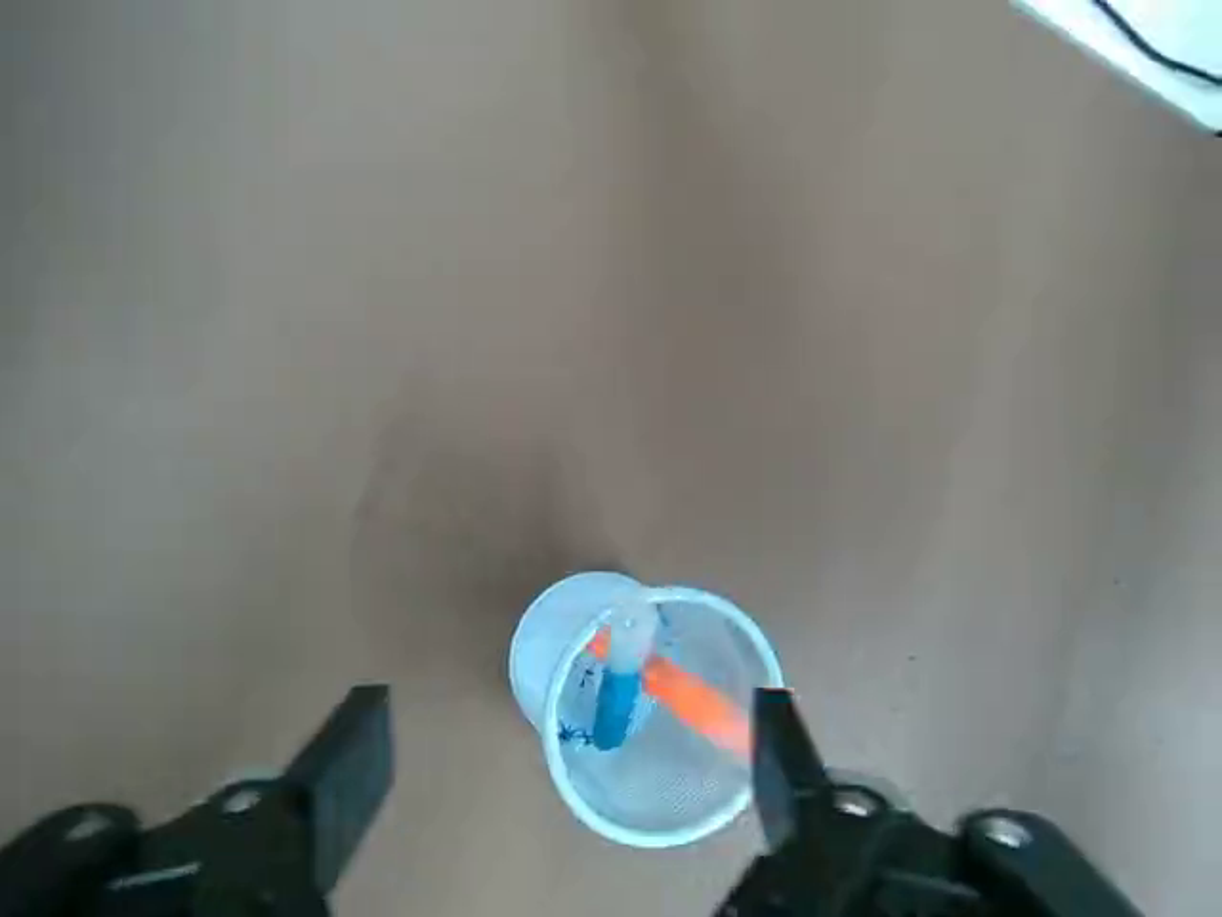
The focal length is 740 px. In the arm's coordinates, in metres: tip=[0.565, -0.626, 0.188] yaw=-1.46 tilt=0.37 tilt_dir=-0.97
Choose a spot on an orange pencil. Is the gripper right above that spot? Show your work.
Orange pencil: at (701, 707)
Where the gripper would land: (466, 599)
Gap right in the picture ≈ 0.083 m
Gap up in the picture ≈ -0.037 m
Picture right, in the arm's axes = (cos(yaw), sin(yaw)) = (cos(-1.46), sin(-1.46)) = (0.111, -0.994)
Picture up, in the arm's axes = (-sin(yaw), cos(yaw)) = (0.994, 0.111)
Move = gap right × picture right + gap up × picture up = 0.083 × (0.111, -0.994) + (-0.037) × (0.994, 0.111) = (-0.028, -0.087) m
Goal = tip + move = (0.565, -0.626) + (-0.028, -0.087) = (0.537, -0.713) m
Length of the move = √((-0.028)² + (-0.087)²) = 0.091 m
Lined up (within 0.02 m)? 0.091 ≥ 0.02, so no
